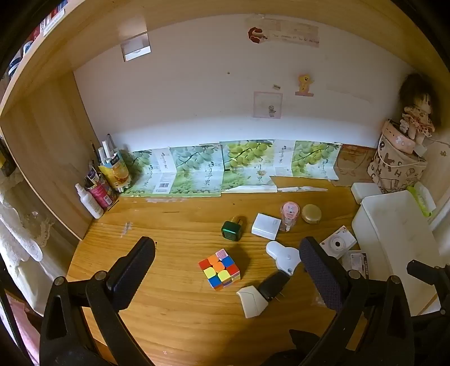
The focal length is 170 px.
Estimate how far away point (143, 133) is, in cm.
45.2
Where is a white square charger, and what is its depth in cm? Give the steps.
Pixel: (266, 226)
Endpoints: (253, 222), (278, 230)
Size in pixels = √((278 - 253)² + (230 - 222)²) = 26 px
True size ≈ 5.5 cm
Distance from the camera = focal length · true size / size in pixels = 170 · 5.5 / 26 = 36.0 cm
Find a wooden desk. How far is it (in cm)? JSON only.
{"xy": [174, 310], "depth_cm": 26.3}
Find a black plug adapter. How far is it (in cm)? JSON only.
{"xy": [273, 286], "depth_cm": 26.5}
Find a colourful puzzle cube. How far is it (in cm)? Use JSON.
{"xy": [220, 269], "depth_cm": 27.2}
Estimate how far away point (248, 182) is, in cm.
48.7
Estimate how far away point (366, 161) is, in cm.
45.7
